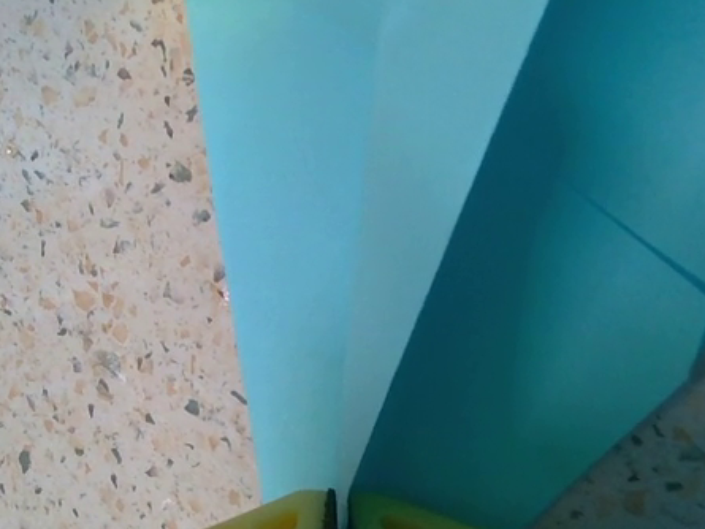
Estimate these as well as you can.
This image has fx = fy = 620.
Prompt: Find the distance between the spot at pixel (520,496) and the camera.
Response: Around 83 mm

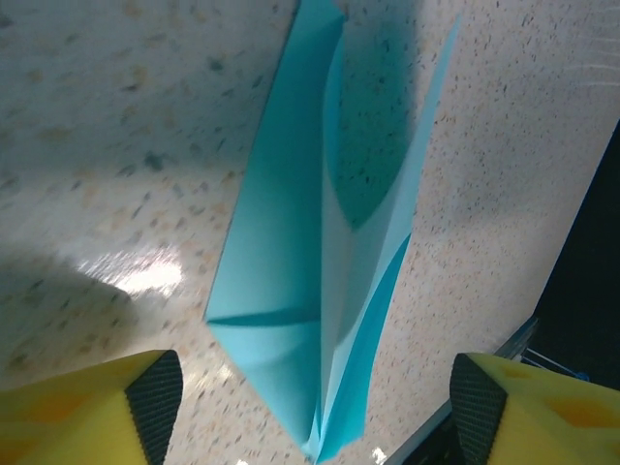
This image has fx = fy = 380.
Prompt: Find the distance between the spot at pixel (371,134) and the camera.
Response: Around 135 mm

